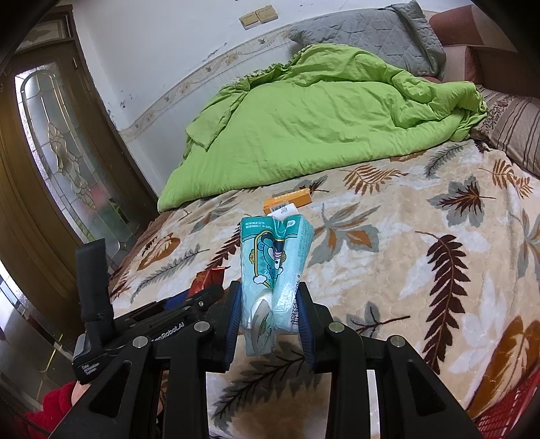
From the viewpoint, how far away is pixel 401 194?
0.305 meters

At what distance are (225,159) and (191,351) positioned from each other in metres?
0.662

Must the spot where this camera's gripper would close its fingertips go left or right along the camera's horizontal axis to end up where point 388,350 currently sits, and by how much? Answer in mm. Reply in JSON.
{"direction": "right", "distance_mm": 45}

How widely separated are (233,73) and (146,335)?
1066 millimetres

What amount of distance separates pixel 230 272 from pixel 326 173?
356 mm

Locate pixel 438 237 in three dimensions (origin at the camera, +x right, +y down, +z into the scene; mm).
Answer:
(237, 5, 213)

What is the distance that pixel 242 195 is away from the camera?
2.023 feet

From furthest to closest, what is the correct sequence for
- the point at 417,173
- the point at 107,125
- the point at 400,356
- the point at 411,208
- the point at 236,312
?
the point at 107,125, the point at 417,173, the point at 411,208, the point at 236,312, the point at 400,356

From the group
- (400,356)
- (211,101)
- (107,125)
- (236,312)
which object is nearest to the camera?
(400,356)

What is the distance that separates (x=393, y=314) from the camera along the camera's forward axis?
0.574 ft

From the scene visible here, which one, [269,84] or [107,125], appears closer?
[269,84]

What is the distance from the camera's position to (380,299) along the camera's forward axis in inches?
7.71

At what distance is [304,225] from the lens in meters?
0.134

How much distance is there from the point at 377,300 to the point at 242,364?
6.60 inches

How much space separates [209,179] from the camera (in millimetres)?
668

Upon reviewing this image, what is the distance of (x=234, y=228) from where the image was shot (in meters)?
0.473

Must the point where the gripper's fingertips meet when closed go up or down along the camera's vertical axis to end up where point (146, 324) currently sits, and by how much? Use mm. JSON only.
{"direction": "down", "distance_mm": 37}

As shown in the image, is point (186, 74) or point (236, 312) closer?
point (236, 312)

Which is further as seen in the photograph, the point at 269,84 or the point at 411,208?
the point at 269,84

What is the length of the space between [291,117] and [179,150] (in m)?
0.784

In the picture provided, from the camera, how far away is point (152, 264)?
499 mm

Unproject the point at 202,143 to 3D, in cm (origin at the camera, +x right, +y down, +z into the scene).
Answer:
(-23.7, -33.6, 69.3)

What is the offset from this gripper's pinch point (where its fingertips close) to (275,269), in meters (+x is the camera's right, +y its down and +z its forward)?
(0.004, -0.015, -0.010)

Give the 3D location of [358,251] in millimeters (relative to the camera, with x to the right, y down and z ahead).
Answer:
(131, 25, 272)

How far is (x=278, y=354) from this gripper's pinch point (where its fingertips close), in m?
0.117

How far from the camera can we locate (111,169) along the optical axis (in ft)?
2.987

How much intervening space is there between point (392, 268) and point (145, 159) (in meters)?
1.404
